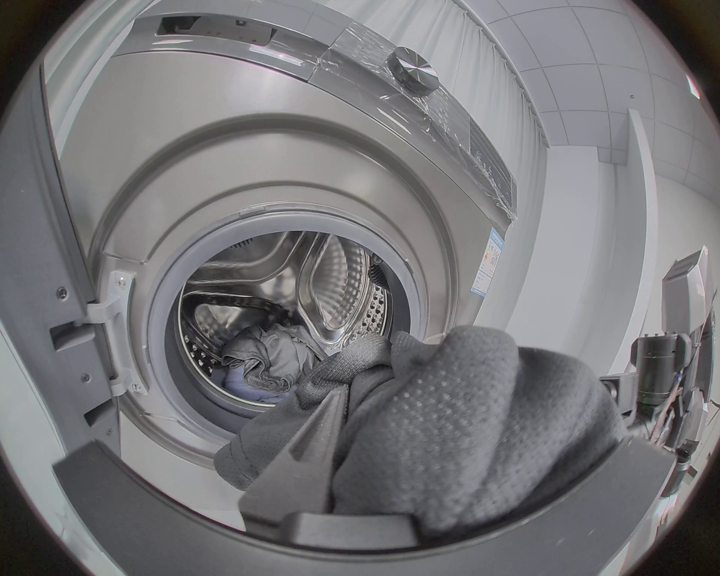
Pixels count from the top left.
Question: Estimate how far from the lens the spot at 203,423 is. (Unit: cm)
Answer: The spot at 203,423 sits about 16.4 cm away.

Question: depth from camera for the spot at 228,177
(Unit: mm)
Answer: 119 mm or so.

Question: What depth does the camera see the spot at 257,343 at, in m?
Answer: The camera is 0.341 m from the spot at 257,343.

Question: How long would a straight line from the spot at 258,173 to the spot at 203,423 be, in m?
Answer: About 0.278 m apart.

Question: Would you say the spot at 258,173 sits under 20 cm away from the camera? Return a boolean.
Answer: true

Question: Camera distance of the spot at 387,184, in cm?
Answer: The depth is 17.7 cm.

